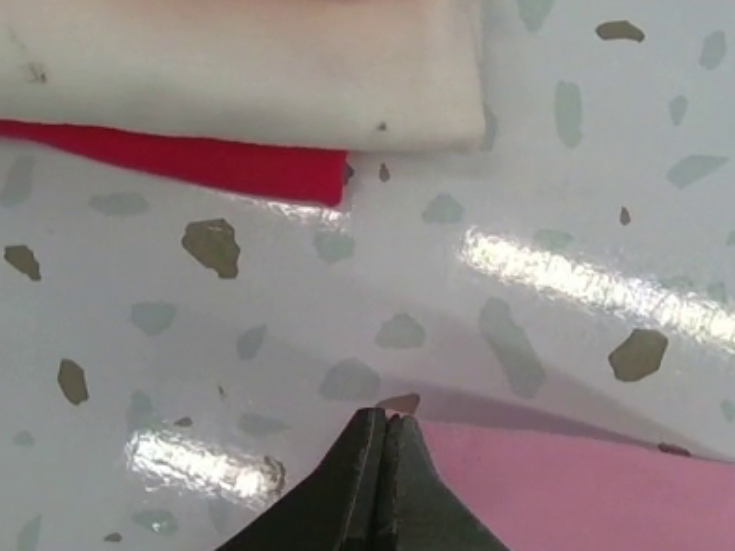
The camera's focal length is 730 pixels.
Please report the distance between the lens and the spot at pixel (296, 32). 0.171 m
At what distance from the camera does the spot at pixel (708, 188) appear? 0.209 m
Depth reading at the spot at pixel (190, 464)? 0.220 m
